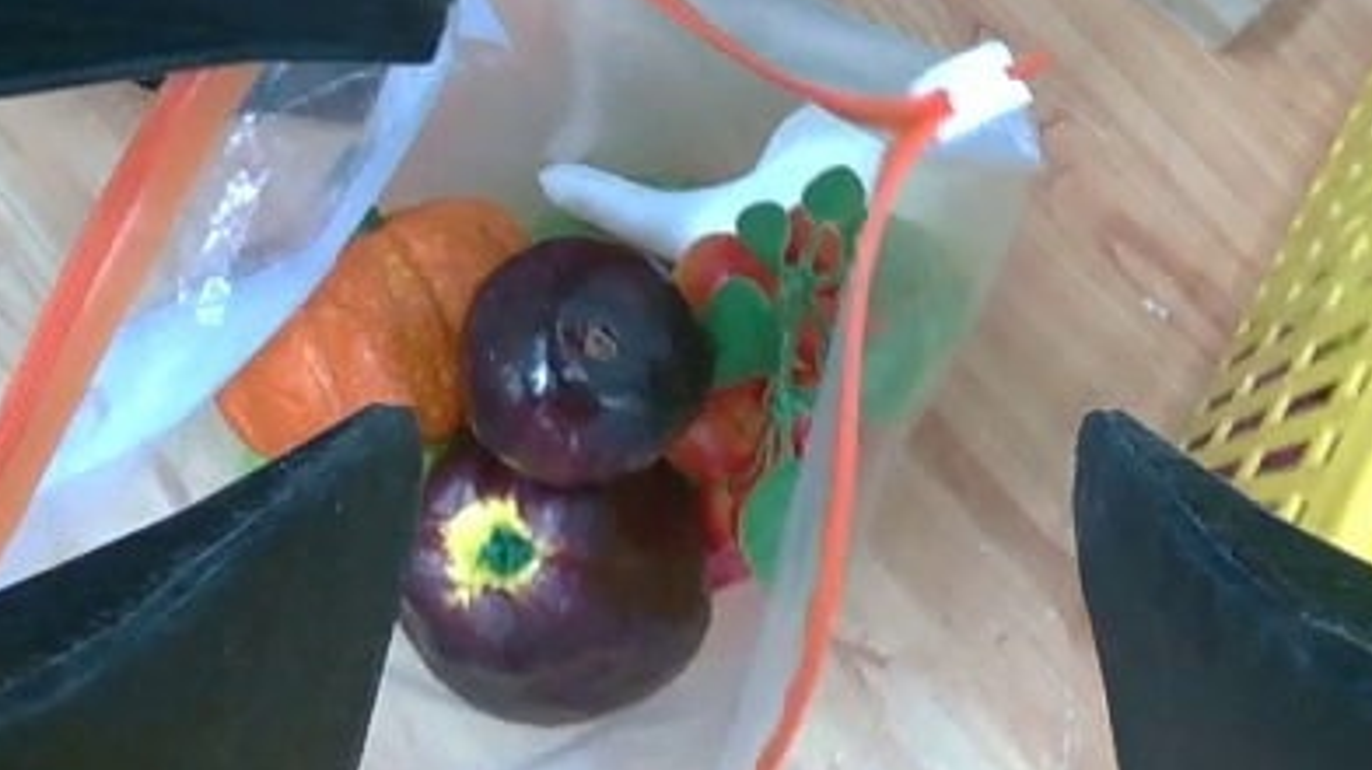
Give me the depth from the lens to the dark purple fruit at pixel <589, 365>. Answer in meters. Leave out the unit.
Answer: 0.263
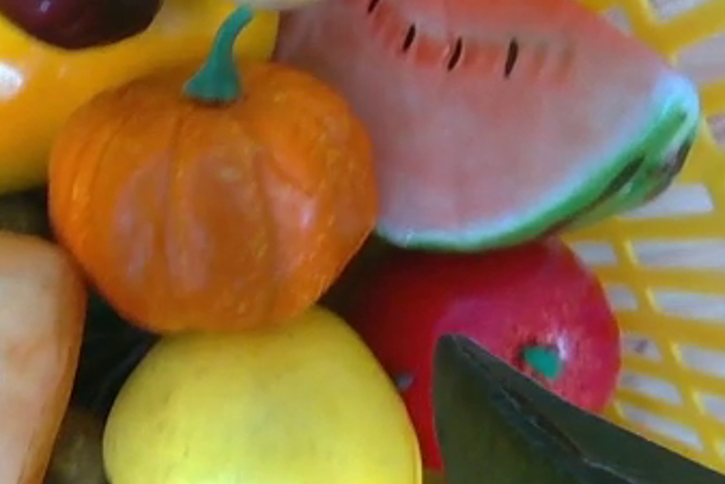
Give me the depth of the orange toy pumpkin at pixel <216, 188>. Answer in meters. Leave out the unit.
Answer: 0.171
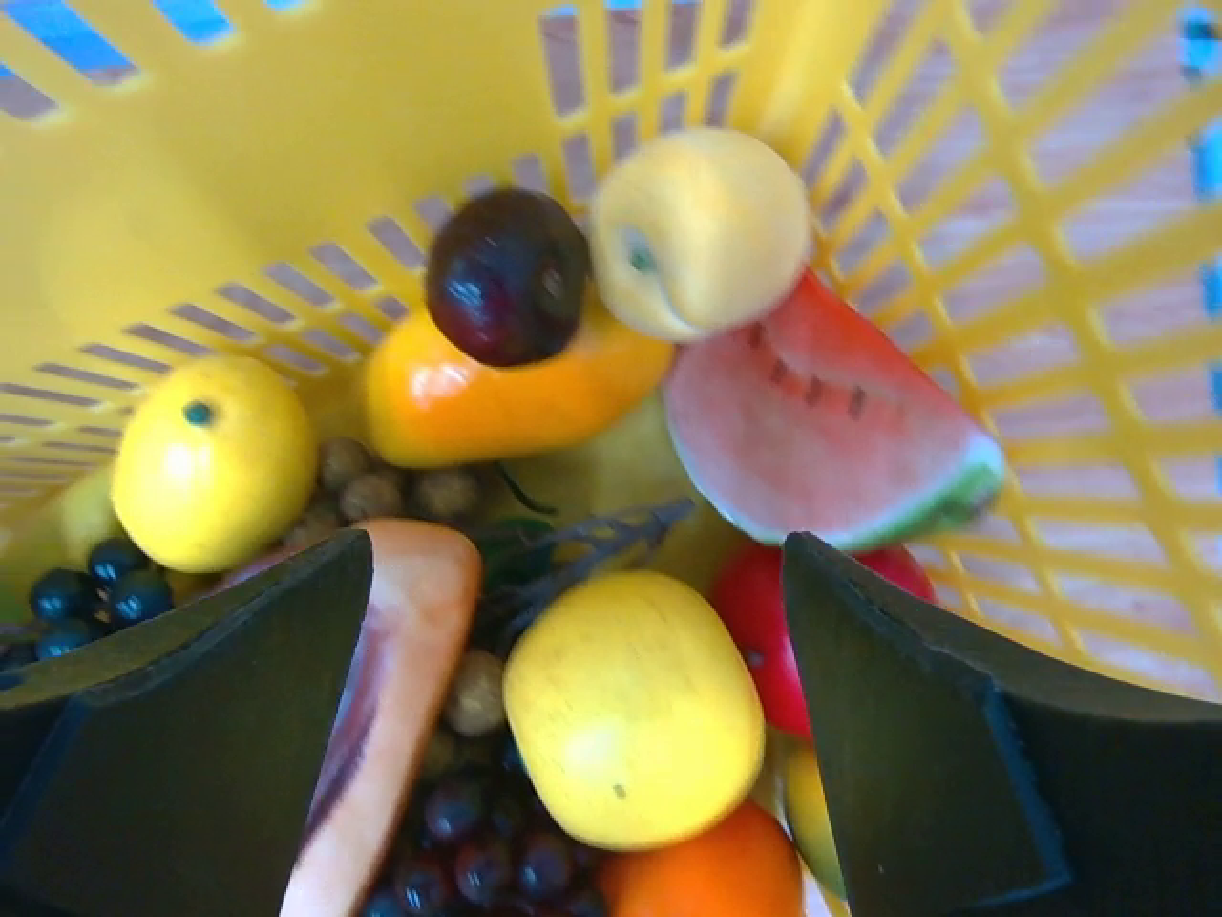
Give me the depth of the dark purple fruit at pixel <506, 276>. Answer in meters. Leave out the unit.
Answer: 0.196
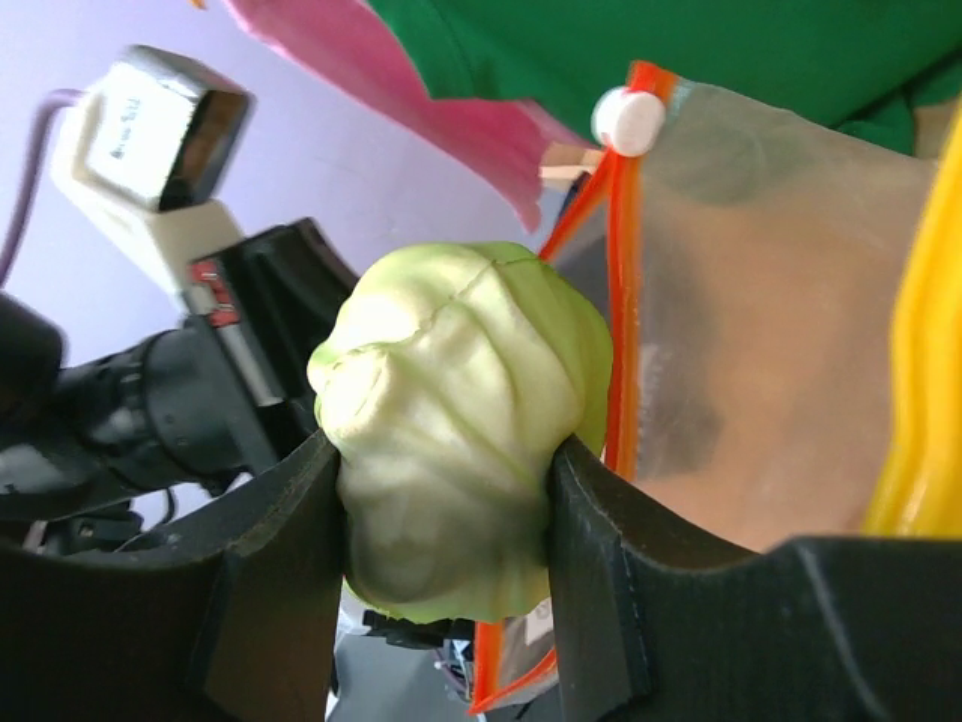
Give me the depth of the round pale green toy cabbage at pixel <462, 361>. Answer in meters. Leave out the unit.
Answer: 0.115
